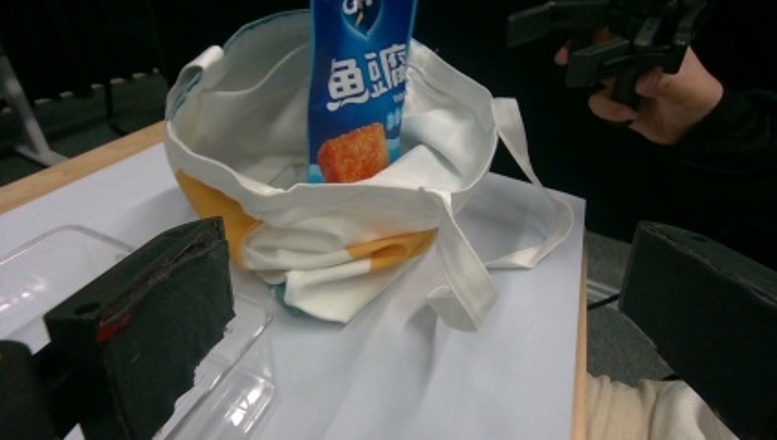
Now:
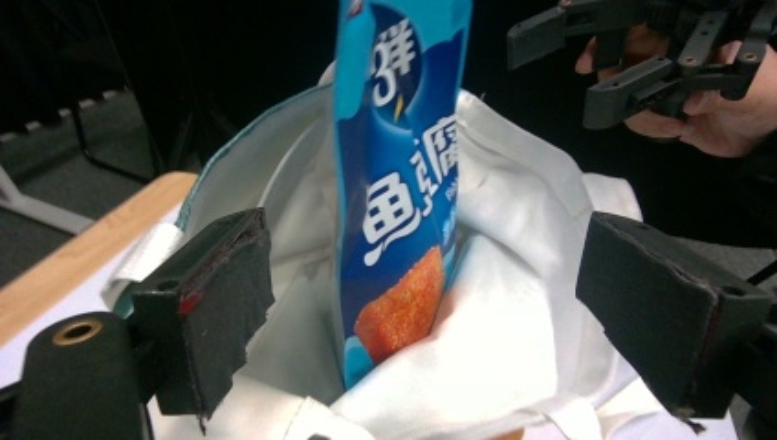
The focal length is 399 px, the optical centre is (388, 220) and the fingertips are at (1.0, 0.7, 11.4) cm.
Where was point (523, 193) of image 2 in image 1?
[459, 123]
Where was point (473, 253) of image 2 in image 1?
[413, 151]
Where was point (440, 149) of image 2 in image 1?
[392, 66]
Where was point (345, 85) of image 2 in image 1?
out of view
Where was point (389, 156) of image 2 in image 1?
[350, 48]
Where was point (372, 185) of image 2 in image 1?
[336, 62]
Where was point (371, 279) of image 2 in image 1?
[330, 121]
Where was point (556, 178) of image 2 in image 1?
[480, 110]
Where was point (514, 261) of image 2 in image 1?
[444, 164]
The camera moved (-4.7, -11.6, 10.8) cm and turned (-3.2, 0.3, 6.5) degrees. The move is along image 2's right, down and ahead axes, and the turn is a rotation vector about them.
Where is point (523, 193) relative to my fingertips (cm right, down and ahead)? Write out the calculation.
In image 1: (459, 123)
Lens distortion: small
Corrected for the turn = (459, 123) rotated by (3.2, -0.3, -6.5) degrees = (445, 92)
Disparity in y = 92 - 193 = -101 px
Pixels from centre = 92 - 220 = -128 px
Depth = (focal length * move down - pixels from centre * move ahead) / disparity = (399 * (-11.6) - (-128) * 10.8) / (-101) = (-4628.4 - (-1382.4)) / (-101) = -3246 / (-101) = 32.1 cm
Right of the camera = (x - centre x) * depth / focal length = (523 - 388) * 32.1 / 399 = 10.9 cm
Down from the camera = (y - centre y) * depth / focal length = (193 - 220) * 32.1 / 399 = -2.2 cm
Offset = (right, down, depth) - fingertips = (10.9, -2.2, 32.1) - (1.0, 0.7, 11.4) = (9.9, -2.9, 20.7) cm
Between the fingers? no
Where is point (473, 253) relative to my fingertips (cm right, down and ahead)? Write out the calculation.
In image 1: (413, 151)
Lens distortion: small
Corrected for the turn = (413, 151) rotated by (3.2, -0.3, -6.5) degrees = (402, 126)
Disparity in y = 126 - 253 = -127 px
Pixels from centre = 126 - 220 = -94 px
Depth = (focal length * move down - pixels from centre * move ahead) / disparity = (399 * (-11.6) - (-94) * 10.8) / (-127) = (-4628.4 - (-1015.2)) / (-127) = -3613.2 / (-127) = 28.5 cm
Right of the camera = (x - centre x) * depth / focal length = (473 - 388) * 28.5 / 399 = 6.1 cm
Down from the camera = (y - centre y) * depth / focal length = (253 - 220) * 28.5 / 399 = 2.4 cm
Offset = (right, down, depth) - fingertips = (6.1, 2.4, 28.5) - (1.0, 0.7, 11.4) = (5.1, 1.7, 17.1) cm
Between the fingers? no
